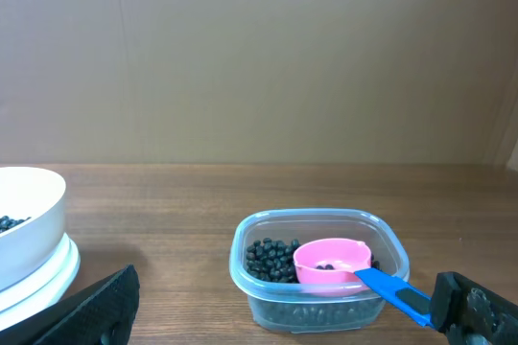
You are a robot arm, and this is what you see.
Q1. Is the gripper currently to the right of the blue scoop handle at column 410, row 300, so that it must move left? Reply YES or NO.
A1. NO

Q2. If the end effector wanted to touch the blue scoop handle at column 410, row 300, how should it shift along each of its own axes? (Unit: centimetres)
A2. right by 8.2 cm, down by 9.7 cm and forward by 8.5 cm

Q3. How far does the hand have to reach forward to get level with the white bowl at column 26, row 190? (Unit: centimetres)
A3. about 23.5 cm

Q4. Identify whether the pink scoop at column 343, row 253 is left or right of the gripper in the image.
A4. right

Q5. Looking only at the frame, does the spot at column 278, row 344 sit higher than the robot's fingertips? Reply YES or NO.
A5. NO

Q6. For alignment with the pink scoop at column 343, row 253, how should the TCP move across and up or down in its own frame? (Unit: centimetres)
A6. right by 5.5 cm and down by 14.1 cm

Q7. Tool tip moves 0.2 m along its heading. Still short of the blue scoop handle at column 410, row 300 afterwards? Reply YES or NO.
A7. NO

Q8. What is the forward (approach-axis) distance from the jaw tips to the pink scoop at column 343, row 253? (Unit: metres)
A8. about 0.189 m

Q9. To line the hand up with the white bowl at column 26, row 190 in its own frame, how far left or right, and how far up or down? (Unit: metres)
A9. left by 0.301 m and down by 0.093 m

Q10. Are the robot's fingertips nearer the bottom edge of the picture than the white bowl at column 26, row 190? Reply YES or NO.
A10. YES

